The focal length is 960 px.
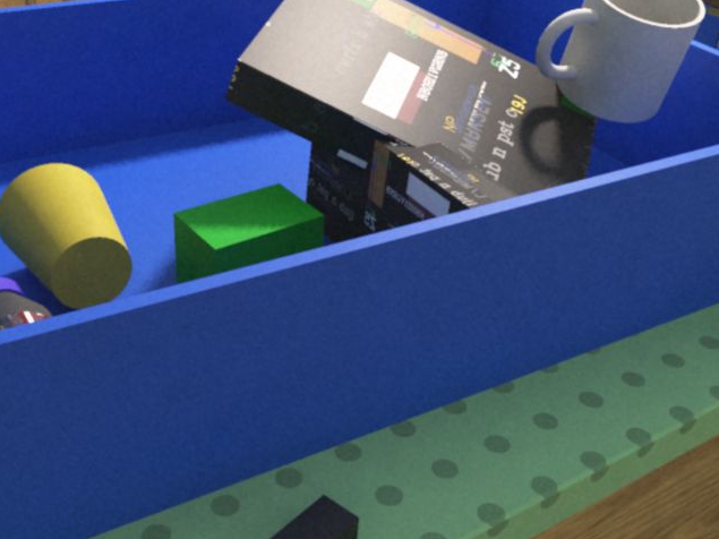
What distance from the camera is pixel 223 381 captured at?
1.447 feet

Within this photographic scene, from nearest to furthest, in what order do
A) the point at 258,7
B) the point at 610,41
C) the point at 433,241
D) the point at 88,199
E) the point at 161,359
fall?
1. the point at 161,359
2. the point at 433,241
3. the point at 88,199
4. the point at 610,41
5. the point at 258,7

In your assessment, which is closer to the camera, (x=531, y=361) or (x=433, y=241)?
(x=433, y=241)

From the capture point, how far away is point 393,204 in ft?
1.963

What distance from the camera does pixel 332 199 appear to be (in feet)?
2.173

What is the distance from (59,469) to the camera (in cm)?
41.5

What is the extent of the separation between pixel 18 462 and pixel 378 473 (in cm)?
17.8

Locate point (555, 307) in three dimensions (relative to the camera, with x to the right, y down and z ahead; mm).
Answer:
(112, 22, 551)

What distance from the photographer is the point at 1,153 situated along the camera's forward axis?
0.742m

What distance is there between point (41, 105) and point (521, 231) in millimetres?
420

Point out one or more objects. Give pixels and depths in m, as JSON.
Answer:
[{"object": "mug", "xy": [621, 53], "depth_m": 0.652}, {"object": "cup", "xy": [65, 234], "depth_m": 0.552}, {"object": "book", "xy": [410, 91], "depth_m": 0.636}]

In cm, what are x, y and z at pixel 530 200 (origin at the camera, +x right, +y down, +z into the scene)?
(8.8, -3.5, 49.7)

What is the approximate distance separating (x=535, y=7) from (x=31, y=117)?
1.458ft

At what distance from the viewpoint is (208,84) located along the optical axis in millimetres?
808

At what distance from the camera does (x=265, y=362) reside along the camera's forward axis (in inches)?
17.70

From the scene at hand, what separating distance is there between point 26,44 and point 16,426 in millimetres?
408

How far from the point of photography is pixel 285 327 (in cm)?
44.5

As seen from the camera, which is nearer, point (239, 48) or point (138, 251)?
point (138, 251)
